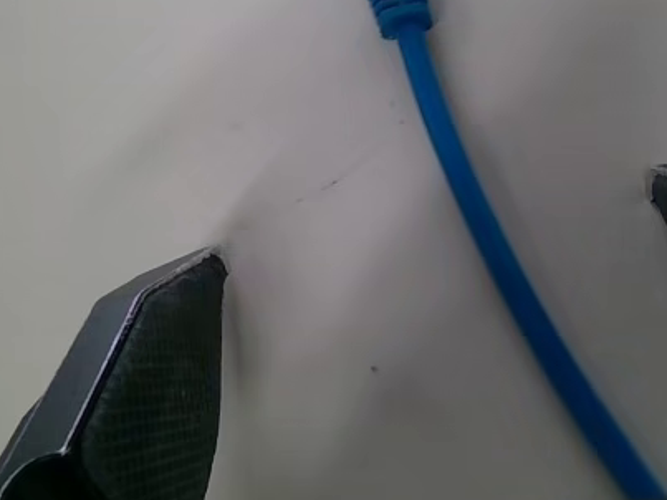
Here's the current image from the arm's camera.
(1) Could you estimate how far the spot at pixel column 432, row 211 is from the camera in mm?
Solution: 106mm
(2) Could you estimate how far the spot at pixel column 359, row 192 is from the camera in mm?
Solution: 109mm
(3) Could you estimate how far the spot at pixel column 532, row 348 is from the camera in mm?
Solution: 95mm
(4) Could you estimate how far the spot at pixel column 556, row 461 is from the camera in mm?
Solution: 92mm
(5) Could you estimate how far the spot at pixel column 156, row 292 is from the camera in mm?
Solution: 81mm
